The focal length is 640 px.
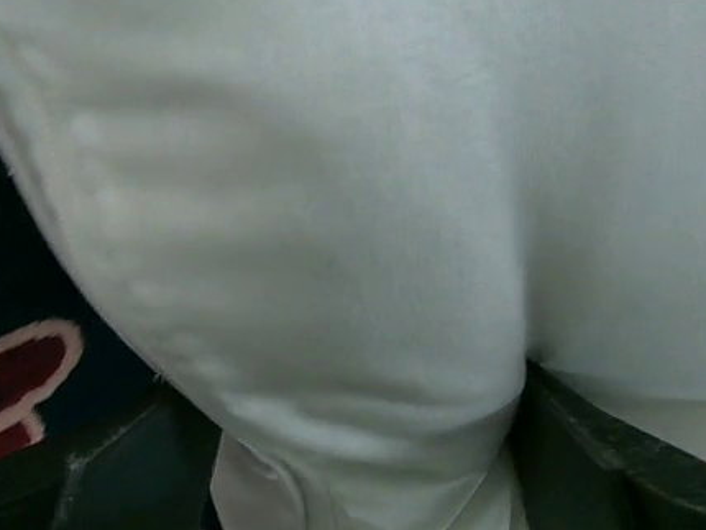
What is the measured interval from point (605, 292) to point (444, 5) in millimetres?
58

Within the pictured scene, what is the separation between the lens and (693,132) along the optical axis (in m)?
0.113

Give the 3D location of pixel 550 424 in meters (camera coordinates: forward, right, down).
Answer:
(0.107, 0.034, 0.027)

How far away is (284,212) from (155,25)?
0.033 metres

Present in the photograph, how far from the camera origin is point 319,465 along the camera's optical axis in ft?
0.361

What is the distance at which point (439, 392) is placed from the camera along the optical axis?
107 mm

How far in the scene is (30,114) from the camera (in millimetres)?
102

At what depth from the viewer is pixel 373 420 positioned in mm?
110

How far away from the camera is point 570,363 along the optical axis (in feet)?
0.402

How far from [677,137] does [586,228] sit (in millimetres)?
23

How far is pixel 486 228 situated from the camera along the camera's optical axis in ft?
0.344

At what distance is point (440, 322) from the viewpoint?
0.342 ft

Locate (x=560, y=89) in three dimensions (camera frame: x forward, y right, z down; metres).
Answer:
(0.106, 0.034, -0.029)

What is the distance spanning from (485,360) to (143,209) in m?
0.061

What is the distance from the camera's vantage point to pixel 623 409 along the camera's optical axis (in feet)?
0.405

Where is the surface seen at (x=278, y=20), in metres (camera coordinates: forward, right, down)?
(0.095, -0.011, -0.035)
